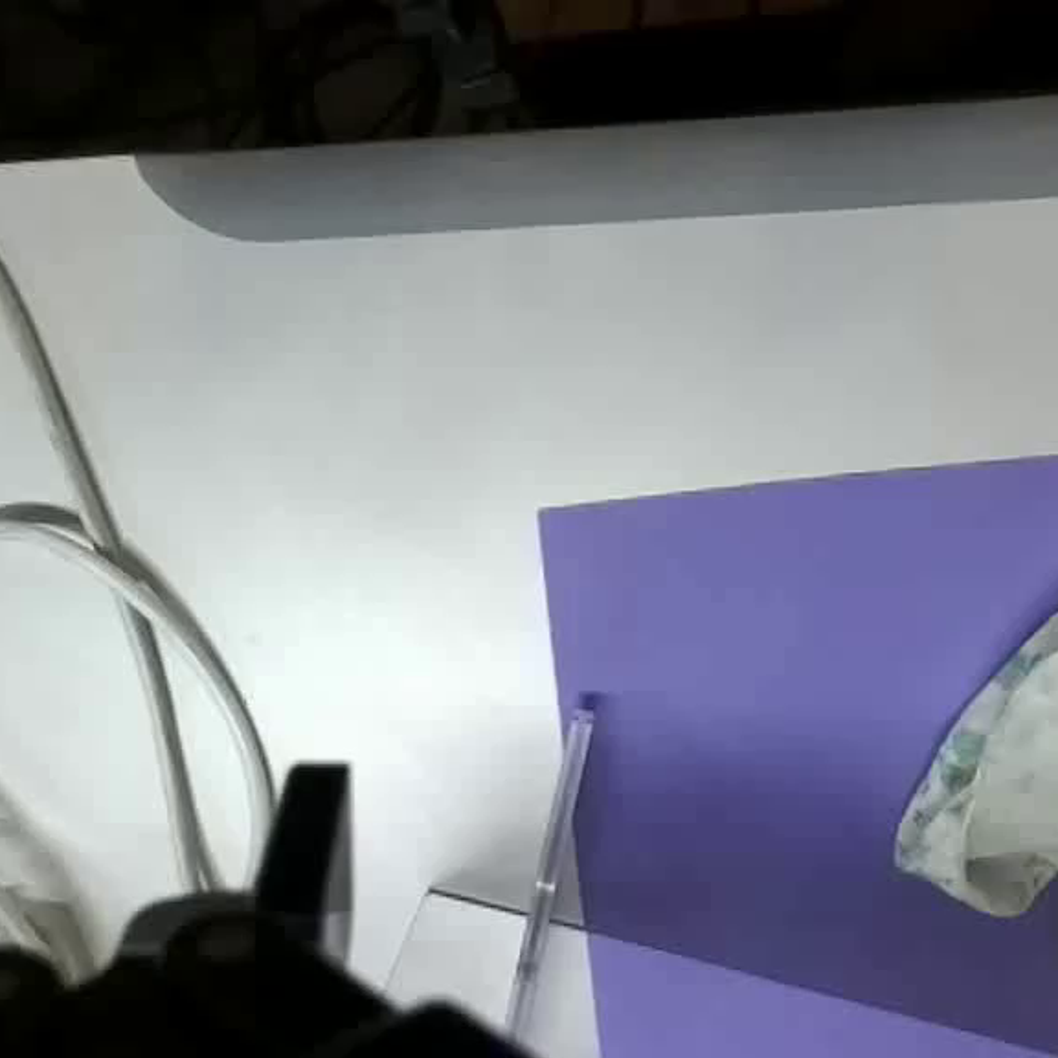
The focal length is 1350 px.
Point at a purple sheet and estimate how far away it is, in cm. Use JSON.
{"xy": [792, 618], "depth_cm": 52.7}
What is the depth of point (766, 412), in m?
0.511
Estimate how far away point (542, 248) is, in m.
0.510
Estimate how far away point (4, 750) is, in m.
0.596
